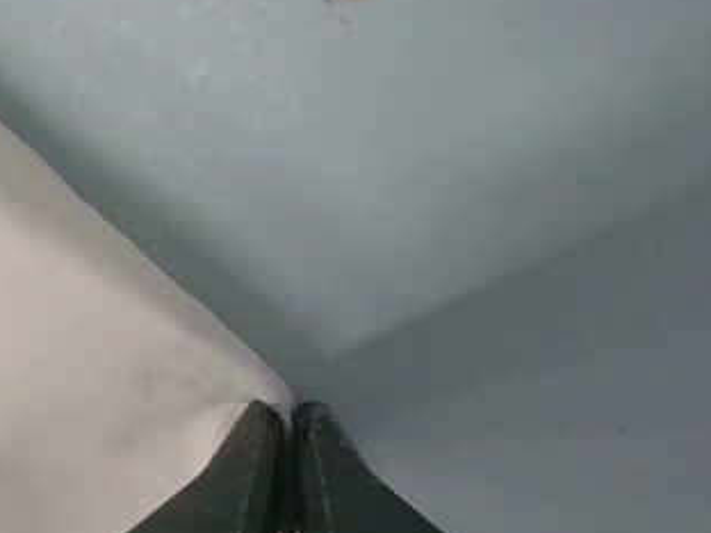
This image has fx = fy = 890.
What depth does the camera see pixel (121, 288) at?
around 14.4 cm
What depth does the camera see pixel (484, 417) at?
around 14.6 cm
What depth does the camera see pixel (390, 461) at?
around 15.0 cm
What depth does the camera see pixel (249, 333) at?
around 14.7 cm
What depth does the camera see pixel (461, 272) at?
around 14.0 cm
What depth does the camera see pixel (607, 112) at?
around 13.1 cm
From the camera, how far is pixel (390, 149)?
around 13.6 cm
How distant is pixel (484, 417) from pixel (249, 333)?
around 4.1 cm
